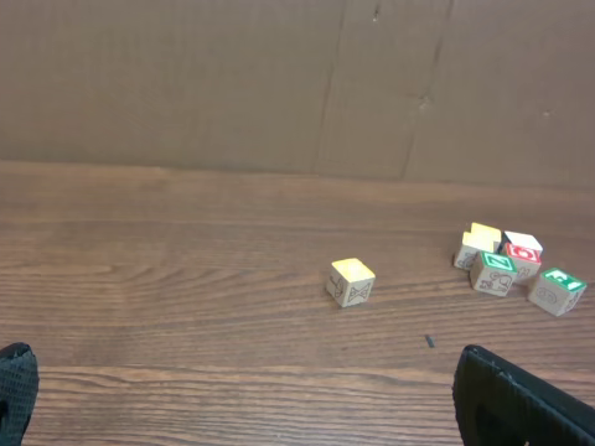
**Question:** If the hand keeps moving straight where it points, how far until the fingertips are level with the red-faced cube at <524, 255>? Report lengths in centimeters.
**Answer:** 28.7 centimeters.

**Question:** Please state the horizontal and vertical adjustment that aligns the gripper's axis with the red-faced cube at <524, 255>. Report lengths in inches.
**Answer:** Right: 11.5 inches; down: 5.5 inches.

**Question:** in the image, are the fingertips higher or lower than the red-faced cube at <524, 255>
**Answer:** Lower.

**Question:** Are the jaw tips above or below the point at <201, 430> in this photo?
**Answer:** Above.

